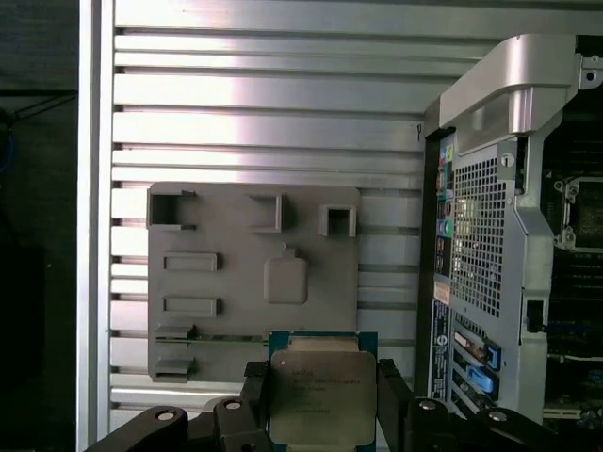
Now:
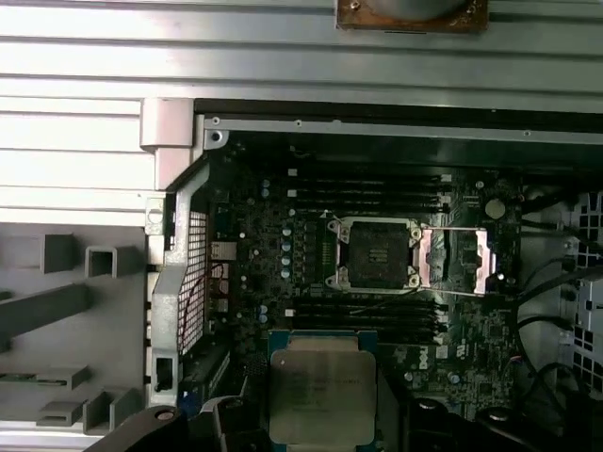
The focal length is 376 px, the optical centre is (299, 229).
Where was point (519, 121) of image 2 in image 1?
out of view
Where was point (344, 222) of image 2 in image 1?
[571, 182]
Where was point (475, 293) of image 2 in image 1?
out of view
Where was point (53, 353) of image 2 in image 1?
[265, 315]
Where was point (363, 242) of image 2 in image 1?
[589, 202]
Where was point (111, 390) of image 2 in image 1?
hidden
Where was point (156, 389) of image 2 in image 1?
[527, 331]
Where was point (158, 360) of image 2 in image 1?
[529, 302]
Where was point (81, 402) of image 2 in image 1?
hidden
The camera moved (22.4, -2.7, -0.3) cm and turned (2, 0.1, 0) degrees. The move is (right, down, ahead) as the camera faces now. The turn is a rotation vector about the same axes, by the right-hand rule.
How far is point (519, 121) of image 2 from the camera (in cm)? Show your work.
Match in image 1: out of view, so can't triangulate
Depth ≈ 22.3 cm
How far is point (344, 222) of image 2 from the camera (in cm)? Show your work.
Match in image 1: (571, 182)
Lens distortion: small
Without the rotation = (571, 182) rotated by (-2, -0.1, 0) degrees = (569, 195)
Parallax in x = 569 - 344 = 225 px
Pixels from centre = 569 - 299 = 270 px
Depth = (focal length · move right - pixels from centre · move ahead) / parallax = (376 · 22.4 - 270 · (-0.3)) / 225 = (8422.4 - (-81)) / 225 = 8503.4 / 225 = 37.8 cm
